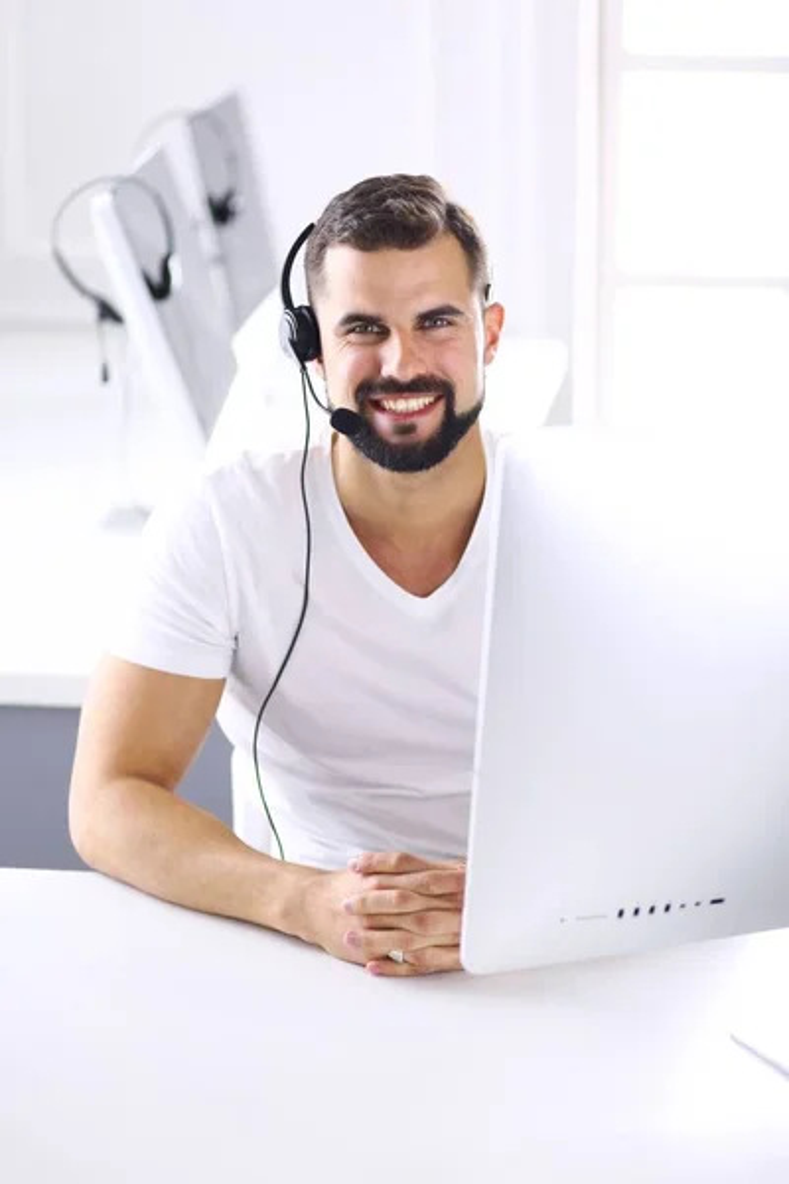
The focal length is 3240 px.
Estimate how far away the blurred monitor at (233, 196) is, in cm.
414.3
